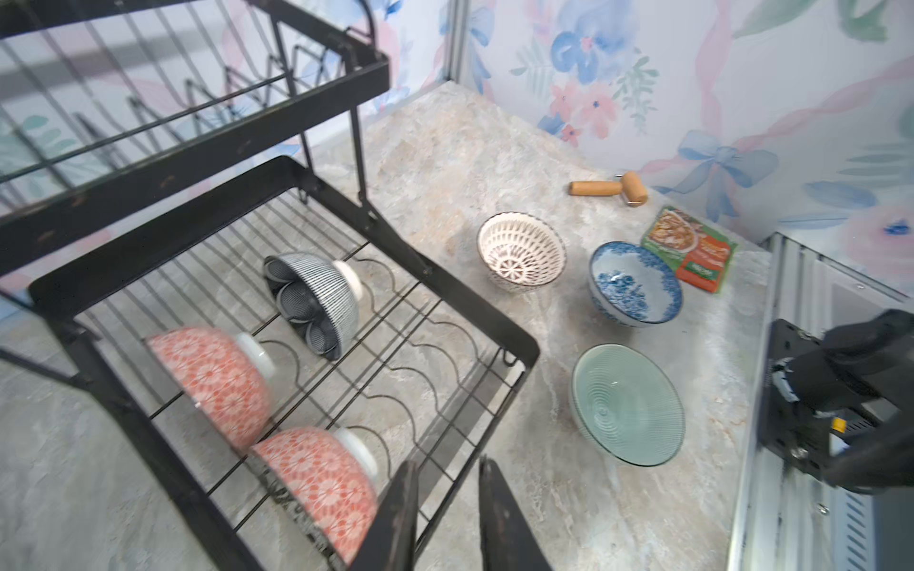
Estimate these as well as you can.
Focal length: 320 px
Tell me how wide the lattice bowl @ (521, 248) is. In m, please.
0.10 metres
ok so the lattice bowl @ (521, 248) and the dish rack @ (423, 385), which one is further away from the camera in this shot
the lattice bowl
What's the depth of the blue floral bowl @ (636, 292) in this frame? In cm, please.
44 centimetres
